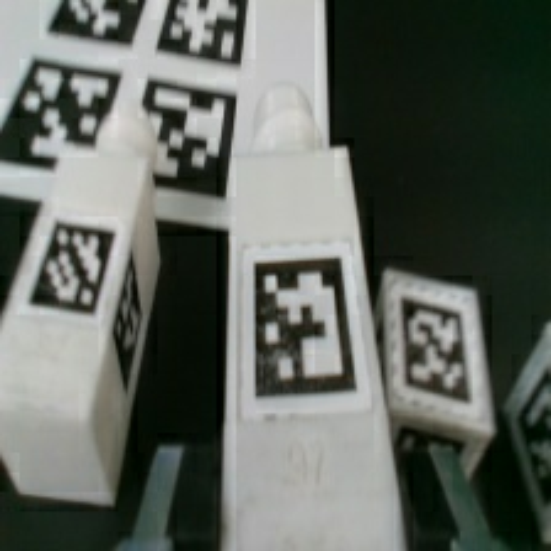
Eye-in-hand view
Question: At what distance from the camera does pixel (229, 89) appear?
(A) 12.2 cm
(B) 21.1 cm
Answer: B

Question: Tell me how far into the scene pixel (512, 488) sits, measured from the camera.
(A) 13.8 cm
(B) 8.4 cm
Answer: A

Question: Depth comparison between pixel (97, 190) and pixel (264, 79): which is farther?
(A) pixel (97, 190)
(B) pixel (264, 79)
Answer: B

